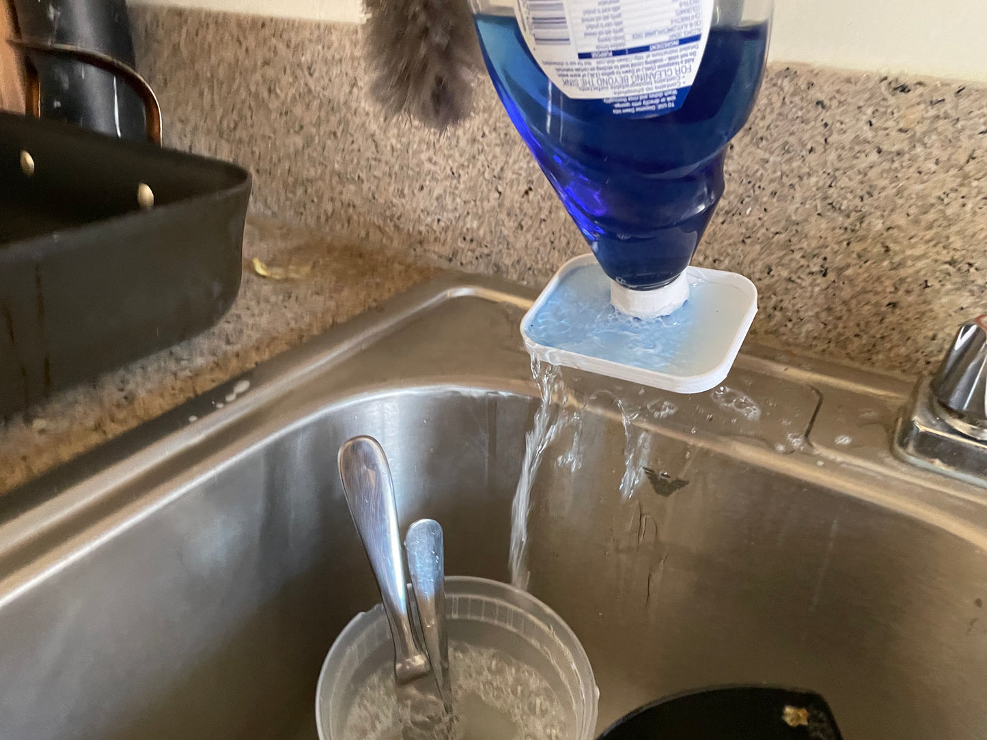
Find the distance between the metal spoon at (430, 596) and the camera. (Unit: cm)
36 centimetres from the camera.
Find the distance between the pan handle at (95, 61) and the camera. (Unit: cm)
49 centimetres from the camera.
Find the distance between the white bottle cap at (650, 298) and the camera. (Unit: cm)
33 centimetres from the camera.
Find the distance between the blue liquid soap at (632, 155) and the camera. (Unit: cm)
29 centimetres from the camera.
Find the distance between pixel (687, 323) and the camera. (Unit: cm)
34 centimetres from the camera.
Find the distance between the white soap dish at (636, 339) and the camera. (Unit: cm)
33 centimetres from the camera.
